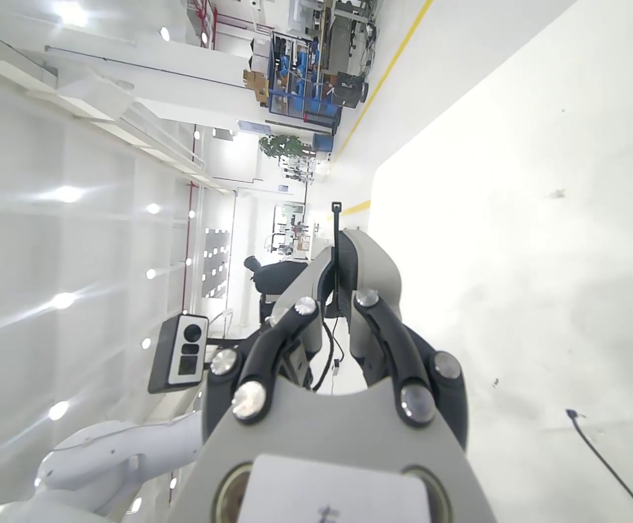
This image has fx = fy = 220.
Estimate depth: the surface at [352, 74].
Depth: 348.1 cm.
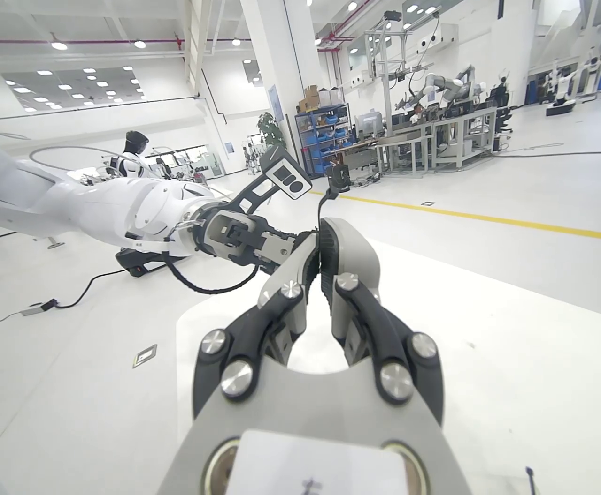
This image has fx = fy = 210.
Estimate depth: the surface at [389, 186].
Depth: 344.8 cm.
